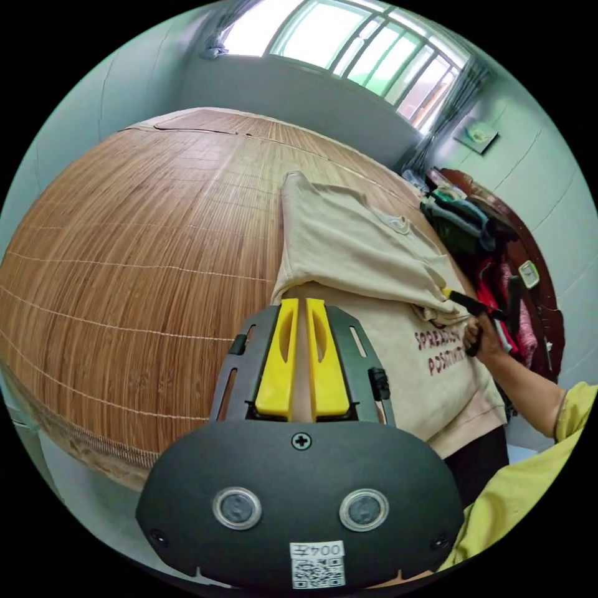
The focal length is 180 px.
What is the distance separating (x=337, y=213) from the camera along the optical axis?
0.32 metres

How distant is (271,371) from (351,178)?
68.2 cm

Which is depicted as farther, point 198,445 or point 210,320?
point 210,320

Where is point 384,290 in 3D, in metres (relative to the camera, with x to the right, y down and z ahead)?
(0.121, -0.021, 0.238)

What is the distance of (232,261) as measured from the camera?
0.19 metres

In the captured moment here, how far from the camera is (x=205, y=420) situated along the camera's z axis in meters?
0.11

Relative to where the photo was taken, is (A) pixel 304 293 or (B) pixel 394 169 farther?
(B) pixel 394 169

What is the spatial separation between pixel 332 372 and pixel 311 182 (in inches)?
17.56

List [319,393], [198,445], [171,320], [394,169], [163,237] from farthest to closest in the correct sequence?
1. [394,169]
2. [163,237]
3. [171,320]
4. [319,393]
5. [198,445]

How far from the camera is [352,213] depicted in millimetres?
341

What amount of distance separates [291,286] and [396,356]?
16.5 cm

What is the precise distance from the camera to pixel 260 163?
33.6 centimetres

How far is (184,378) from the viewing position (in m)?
0.12

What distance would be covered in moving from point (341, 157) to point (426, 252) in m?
0.62

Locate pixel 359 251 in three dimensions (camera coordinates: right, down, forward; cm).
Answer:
(9.0, -8.2, 25.4)

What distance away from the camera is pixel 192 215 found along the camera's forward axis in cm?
19.7

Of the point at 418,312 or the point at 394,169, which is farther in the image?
the point at 394,169

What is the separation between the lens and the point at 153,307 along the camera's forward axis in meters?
0.13

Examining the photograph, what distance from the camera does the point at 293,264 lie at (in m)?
0.19

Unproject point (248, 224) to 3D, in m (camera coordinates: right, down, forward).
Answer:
(-0.074, -0.113, 0.226)

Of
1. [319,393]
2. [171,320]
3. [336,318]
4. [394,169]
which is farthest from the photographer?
[394,169]

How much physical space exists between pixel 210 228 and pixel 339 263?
0.18 metres

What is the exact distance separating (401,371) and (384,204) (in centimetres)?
56.3
